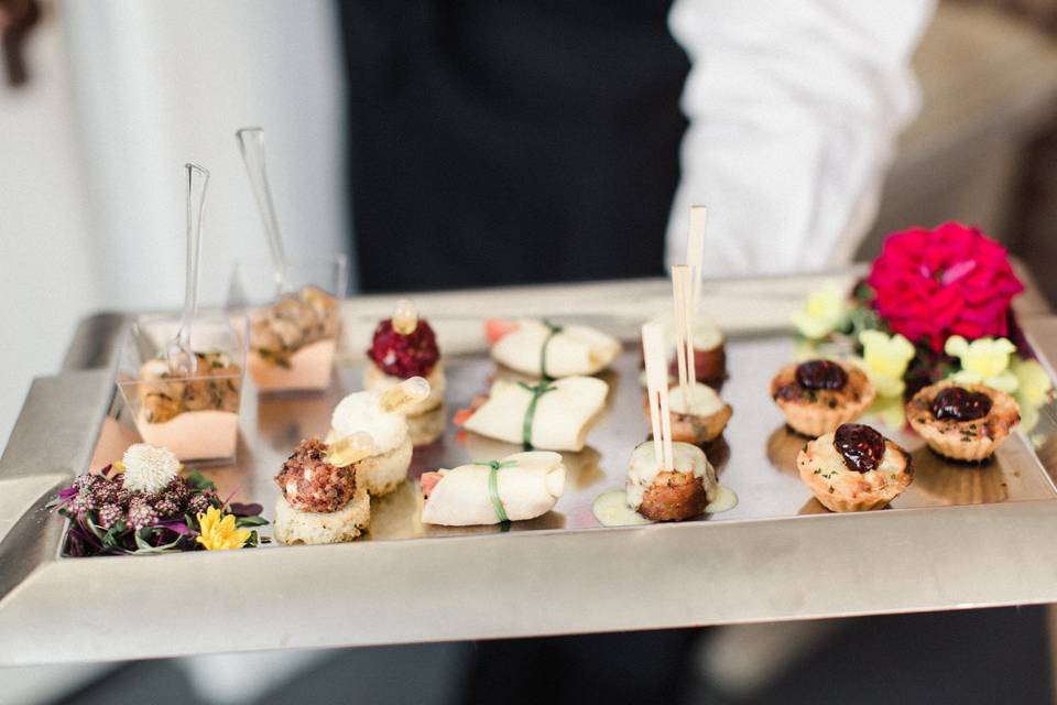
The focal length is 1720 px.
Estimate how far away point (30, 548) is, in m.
0.683
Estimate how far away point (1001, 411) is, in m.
0.736
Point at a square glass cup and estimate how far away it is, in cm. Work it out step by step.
Pixel: (186, 398)
Endpoints: (172, 315), (200, 461)
Span in pixels = √((200 - 172)² + (461 - 315)²) = 149 px
True span ≈ 6.5 cm
Distance from the camera = focal length × true span / span in pixels = 1720 × 6.5 / 149 = 75.0 cm
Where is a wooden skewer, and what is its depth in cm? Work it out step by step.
Pixel: (657, 392)
Endpoints: (651, 323), (666, 470)
Span in pixels = √((666 - 651)² + (470 - 323)²) = 148 px
True span ≈ 5.8 cm
Distance from the camera = focal length × true span / span in pixels = 1720 × 5.8 / 148 = 67.4 cm
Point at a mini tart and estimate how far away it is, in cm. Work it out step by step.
Pixel: (963, 431)
Endpoints: (906, 419), (1014, 426)
Span in pixels = √((1014 - 906)² + (426 - 419)²) = 108 px
True span ≈ 4.6 cm
Distance from the camera = focal length × true span / span in pixels = 1720 × 4.6 / 108 = 73.3 cm
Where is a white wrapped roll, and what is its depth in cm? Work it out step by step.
Pixel: (512, 488)
Endpoints: (422, 509), (564, 475)
Span in pixels = √((564 - 422)² + (509 - 475)²) = 146 px
True span ≈ 5.9 cm
Distance from the camera = focal length × true span / span in pixels = 1720 × 5.9 / 146 = 69.5 cm
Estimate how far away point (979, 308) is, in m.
0.791
